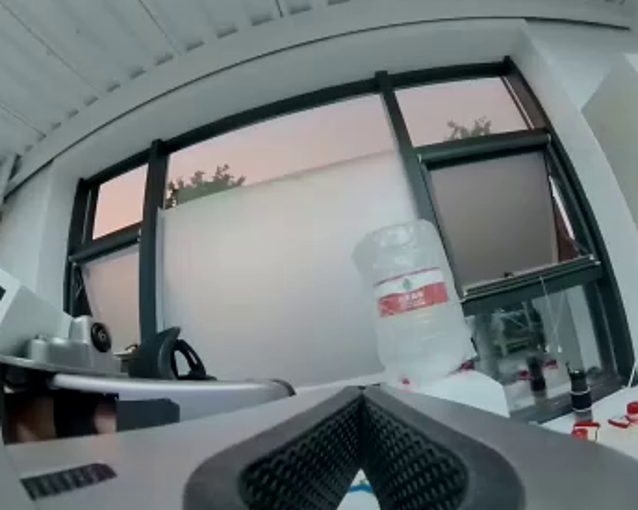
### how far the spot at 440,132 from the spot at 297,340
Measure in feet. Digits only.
4.7

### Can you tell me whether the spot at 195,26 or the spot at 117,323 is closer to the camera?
spot at 195,26

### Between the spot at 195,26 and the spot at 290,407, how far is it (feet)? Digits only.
6.9

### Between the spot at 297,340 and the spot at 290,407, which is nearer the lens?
spot at 290,407

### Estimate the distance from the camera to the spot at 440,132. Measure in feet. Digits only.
4.9

